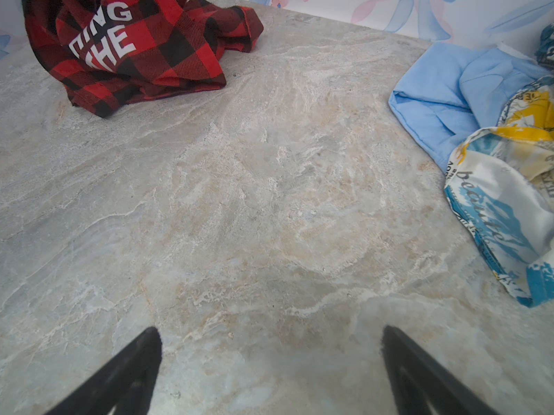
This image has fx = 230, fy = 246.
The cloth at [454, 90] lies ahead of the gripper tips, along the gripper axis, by 33 centimeters.
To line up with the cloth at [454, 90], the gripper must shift right.
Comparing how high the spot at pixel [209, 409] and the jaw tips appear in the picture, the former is lower.
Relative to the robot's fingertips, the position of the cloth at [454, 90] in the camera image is higher.
